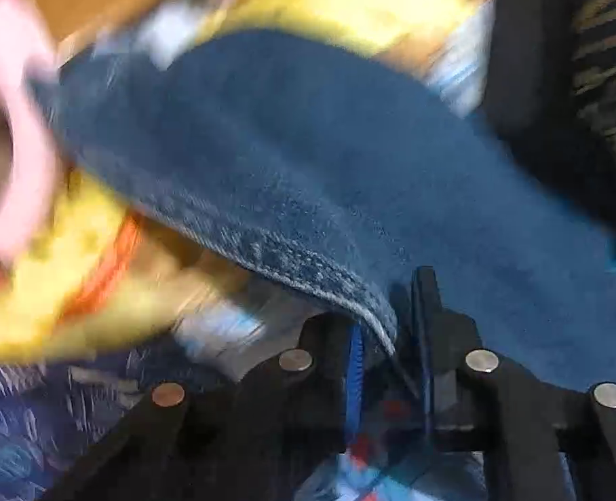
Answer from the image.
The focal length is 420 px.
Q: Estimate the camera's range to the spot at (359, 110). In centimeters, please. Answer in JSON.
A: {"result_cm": 15.3}
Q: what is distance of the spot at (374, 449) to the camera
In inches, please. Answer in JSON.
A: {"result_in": 6.7}
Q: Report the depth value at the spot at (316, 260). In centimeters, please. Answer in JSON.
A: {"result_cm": 10.6}
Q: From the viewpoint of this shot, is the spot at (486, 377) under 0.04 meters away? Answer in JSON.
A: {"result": false}
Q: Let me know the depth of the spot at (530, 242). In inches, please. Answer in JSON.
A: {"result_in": 6.9}
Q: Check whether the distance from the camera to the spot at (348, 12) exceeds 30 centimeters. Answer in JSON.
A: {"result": false}
